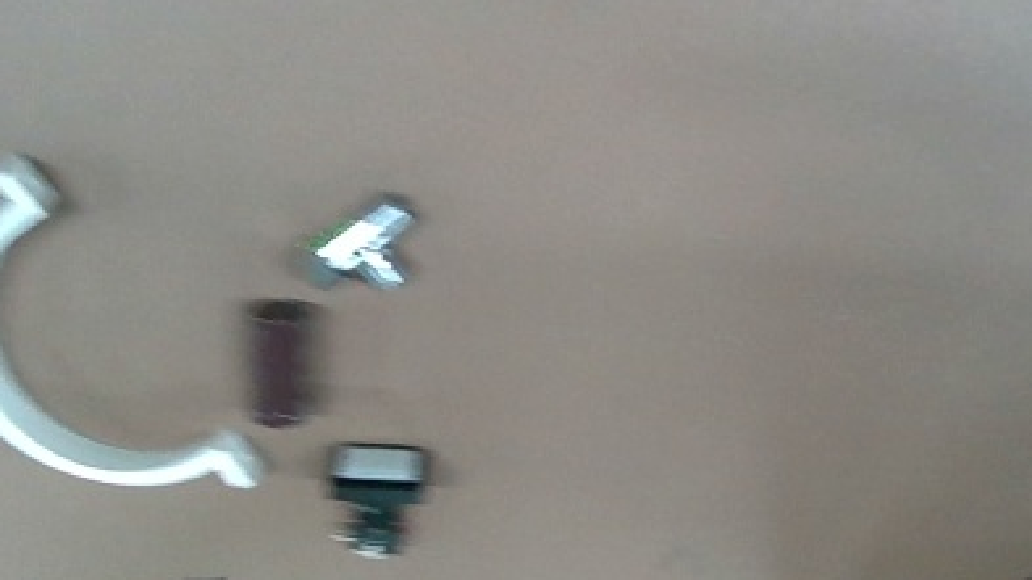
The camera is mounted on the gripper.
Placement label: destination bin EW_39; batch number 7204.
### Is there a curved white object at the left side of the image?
Yes, there is.

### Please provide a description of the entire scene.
Several small objects rest on a plain brownish surface, and the image is somewhat blurred. A curved white piece extends in from the left edge, and near it are a shiny silver object with a hint of green, a dark maroon-brown cylinder, and a dark item with a pale rectangular face. The right side of the surface is largely empty.

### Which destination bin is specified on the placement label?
The specified destination bin is EW_39.

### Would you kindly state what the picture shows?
The picture shows a blurred view of a curved white piece and a few small objects, including a dark cylinder and a shiny silver item, on a brownish surface.

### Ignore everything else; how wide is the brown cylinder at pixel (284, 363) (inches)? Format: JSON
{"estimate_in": 1.4}

